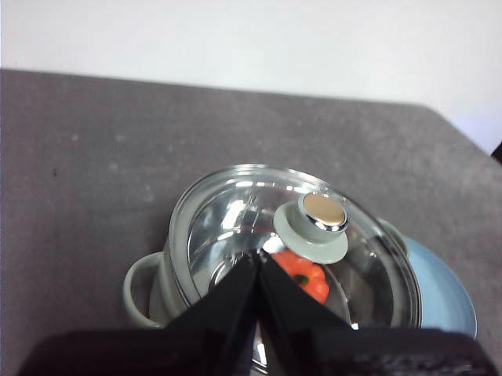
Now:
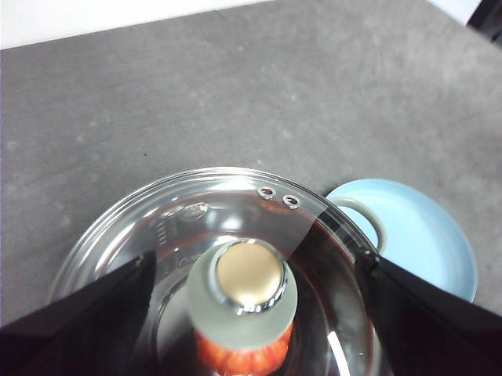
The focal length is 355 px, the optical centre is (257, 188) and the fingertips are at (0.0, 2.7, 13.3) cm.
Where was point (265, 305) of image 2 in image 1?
[330, 228]
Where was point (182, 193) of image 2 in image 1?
[266, 182]
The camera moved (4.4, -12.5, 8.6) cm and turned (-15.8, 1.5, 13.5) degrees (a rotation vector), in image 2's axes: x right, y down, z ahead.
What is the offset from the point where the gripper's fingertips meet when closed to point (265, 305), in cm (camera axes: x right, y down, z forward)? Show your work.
In image 1: (330, 228)
Lens distortion: small
Corrected for the turn = (330, 228) rotated by (15.8, -1.5, -13.5) degrees = (317, 113)
Parallax in y = 113 - 305 = -192 px
Pixels from centre = 113 - 188 = -75 px
Depth = (focal length * move down - pixels from centre * move ahead) / parallax = (355 * (-12.5) - (-75) * 8.6) / (-192) = (-4437.5 - (-645)) / (-192) = -3792.5 / (-192) = 19.8 cm
Right of the camera = (x - centre x) * depth / focal length = (265 - 257) * 19.8 / 355 = 0.4 cm
Down from the camera = (y - centre y) * depth / focal length = (305 - 188) * 19.8 / 355 = 6.5 cm
Offset = (right, down, depth) - fingertips = (0.4, 6.5, 19.8) - (0.0, 2.7, 13.3) = (0.4, 3.8, 6.5) cm
Would the fingertips close on that exact spot? no
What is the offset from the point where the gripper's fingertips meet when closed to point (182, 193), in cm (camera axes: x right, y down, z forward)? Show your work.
In image 1: (266, 182)
Lens distortion: small
Corrected for the turn = (266, 182) rotated by (15.8, -1.5, -13.5) degrees = (243, 81)
Parallax in y = 81 - 193 = -112 px
Pixels from centre = 81 - 188 = -107 px
Depth = (focal length * move down - pixels from centre * move ahead) / parallax = (355 * (-12.5) - (-107) * 8.6) / (-112) = (-4437.5 - (-920.2)) / (-112) = -3517.3 / (-112) = 31.4 cm
Right of the camera = (x - centre x) * depth / focal length = (182 - 257) * 31.4 / 355 = -6.6 cm
Down from the camera = (y - centre y) * depth / focal length = (193 - 188) * 31.4 / 355 = 0.4 cm
Offset = (right, down, depth) - fingertips = (-6.6, 0.4, 31.4) - (0.0, 2.7, 13.3) = (-6.6, -2.3, 18.1) cm
Would the fingertips close on that exact spot? no
